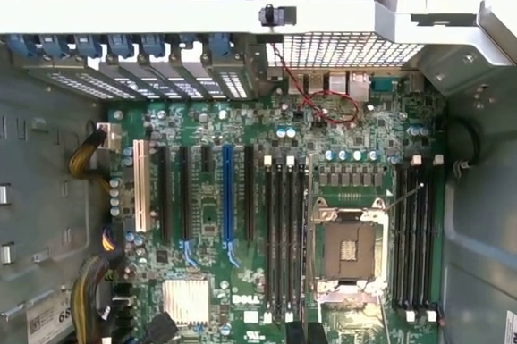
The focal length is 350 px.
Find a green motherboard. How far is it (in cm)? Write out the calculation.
Pixel: (226, 191)
Edge pixels: (124, 239), (441, 220)
Size in pixels = √((441 - 124)² + (239 - 220)²) = 318 px
True size ≈ 30.8 cm
Distance = focal length × true size / size in pixels = 350 × 30.8 / 318 = 33.9 cm
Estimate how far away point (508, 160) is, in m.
0.242
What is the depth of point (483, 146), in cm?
27.5
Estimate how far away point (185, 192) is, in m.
0.334
